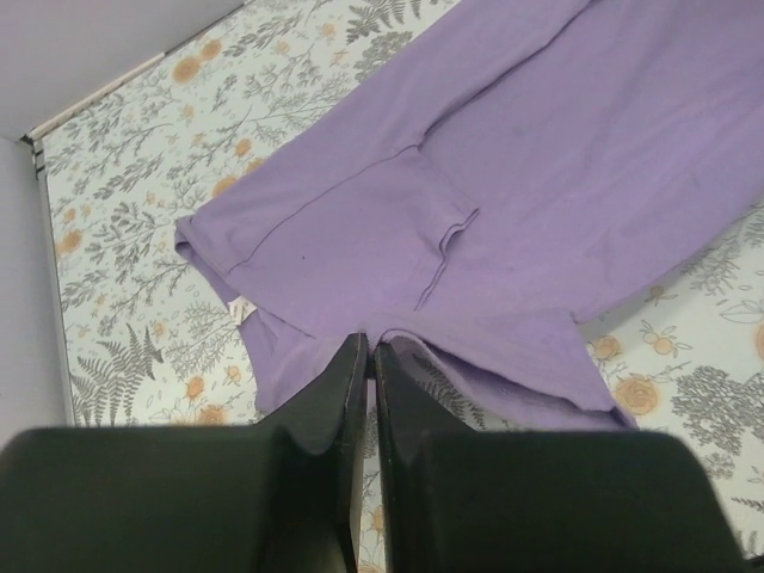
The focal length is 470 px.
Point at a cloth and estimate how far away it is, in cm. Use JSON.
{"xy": [503, 202], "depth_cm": 41.0}
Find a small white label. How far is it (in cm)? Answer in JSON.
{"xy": [239, 313], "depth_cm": 45.6}
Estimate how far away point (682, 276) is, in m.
0.352
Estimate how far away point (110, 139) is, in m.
0.597
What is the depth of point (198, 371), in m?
0.463
